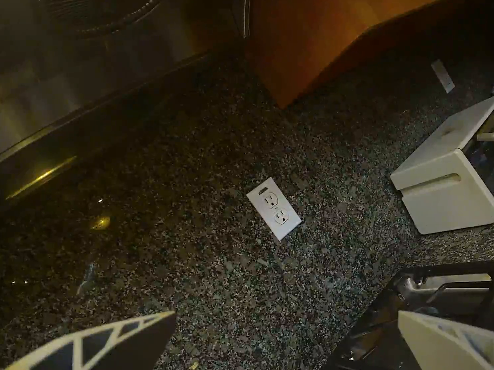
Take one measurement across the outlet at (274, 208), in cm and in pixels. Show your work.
Actual span ≈ 11.2 cm
Endpoints: (258, 185), (290, 230)
Span in pixels = √((290 − 258)² + (230 − 185)²) = 55 px
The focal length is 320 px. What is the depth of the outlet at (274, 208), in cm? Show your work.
Distance from the camera = focal length × actual span ÷ span in pixels = 320 × 11.2 ÷ 55 = 65.2 cm
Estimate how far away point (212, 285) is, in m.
0.57
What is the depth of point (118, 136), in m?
0.53
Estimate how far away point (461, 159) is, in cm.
63.8
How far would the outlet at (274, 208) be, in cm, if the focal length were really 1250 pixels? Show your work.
Distance from the camera = focal length × actual span ÷ span in pixels = 1250 × 11.2 ÷ 55 = 254.5 cm
